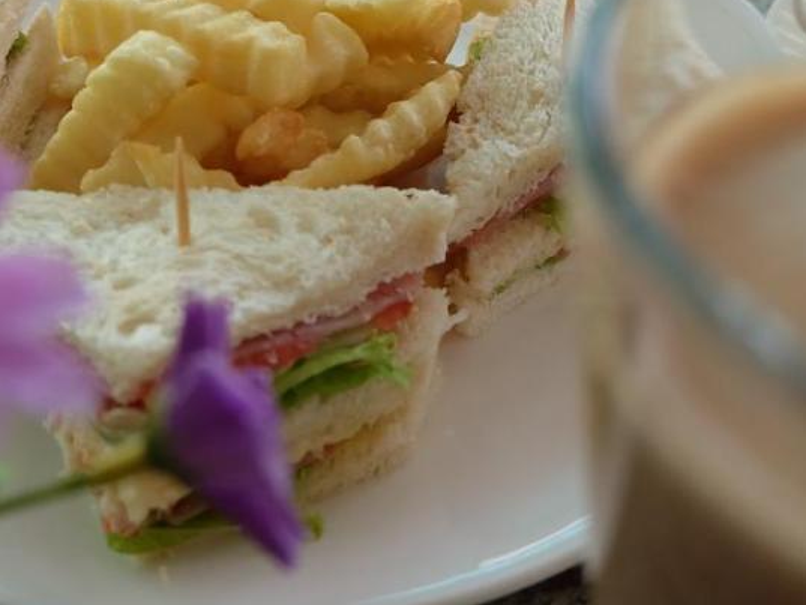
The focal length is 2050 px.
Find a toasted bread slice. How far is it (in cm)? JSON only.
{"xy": [221, 260], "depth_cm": 50.7}
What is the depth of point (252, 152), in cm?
54.7
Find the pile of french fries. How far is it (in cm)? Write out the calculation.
Location: (261, 72)
Edges: (47, 122), (508, 6)
Apparent span = √((508 - 47)² + (122 - 6)²) = 475 px
True span ≈ 12.9 cm
Distance from the camera = focal length × true span / apparent span = 2050 × 12.9 / 475 = 55.7 cm
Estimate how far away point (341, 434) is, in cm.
49.2
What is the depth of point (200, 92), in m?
0.550
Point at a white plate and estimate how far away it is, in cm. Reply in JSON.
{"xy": [372, 532], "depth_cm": 47.3}
